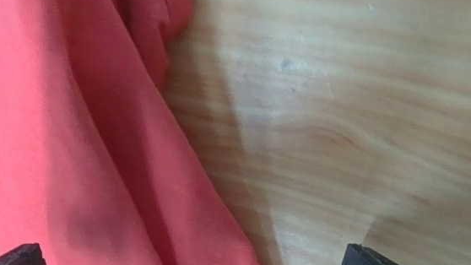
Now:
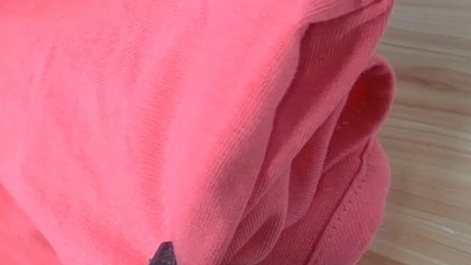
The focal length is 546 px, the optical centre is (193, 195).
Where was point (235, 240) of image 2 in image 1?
moved
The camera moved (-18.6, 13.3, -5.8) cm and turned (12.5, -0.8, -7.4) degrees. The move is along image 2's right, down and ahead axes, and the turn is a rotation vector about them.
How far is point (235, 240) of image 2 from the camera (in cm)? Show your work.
Same point in image 1: it moved, so can't triangulate
Depth ≈ 11.5 cm
